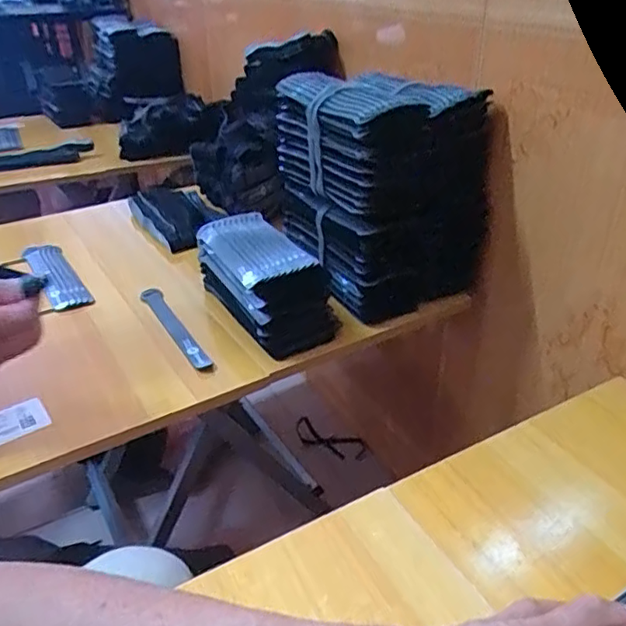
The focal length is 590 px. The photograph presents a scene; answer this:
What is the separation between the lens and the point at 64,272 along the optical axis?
806 millimetres

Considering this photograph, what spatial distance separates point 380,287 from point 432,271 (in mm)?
85

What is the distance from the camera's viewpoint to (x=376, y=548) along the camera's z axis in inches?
17.32

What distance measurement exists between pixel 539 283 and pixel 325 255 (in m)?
0.26

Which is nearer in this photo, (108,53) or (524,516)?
(524,516)

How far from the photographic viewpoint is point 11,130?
1516 millimetres

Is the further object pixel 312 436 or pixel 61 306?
pixel 312 436

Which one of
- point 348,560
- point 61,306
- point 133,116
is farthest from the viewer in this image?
point 133,116

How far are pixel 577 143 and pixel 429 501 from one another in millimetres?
389

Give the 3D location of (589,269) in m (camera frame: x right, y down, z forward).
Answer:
(0.292, -0.046, 0.621)

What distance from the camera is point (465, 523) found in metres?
0.46

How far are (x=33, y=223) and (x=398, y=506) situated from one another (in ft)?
2.73

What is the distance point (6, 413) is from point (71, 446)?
0.283 ft

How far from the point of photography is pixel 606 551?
17.55 inches

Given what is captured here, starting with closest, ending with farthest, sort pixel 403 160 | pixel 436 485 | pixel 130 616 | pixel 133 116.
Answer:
pixel 130 616, pixel 436 485, pixel 403 160, pixel 133 116

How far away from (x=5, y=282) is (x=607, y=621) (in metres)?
0.49

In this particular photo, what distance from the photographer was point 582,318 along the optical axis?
64.5 cm

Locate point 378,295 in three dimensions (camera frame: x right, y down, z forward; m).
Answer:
(0.080, -0.021, 0.711)

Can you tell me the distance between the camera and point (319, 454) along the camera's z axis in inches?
48.88

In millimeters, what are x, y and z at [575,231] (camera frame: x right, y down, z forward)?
(282, -87, 630)

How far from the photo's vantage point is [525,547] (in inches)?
17.67

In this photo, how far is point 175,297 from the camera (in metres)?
0.92

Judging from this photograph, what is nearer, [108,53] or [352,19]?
[352,19]
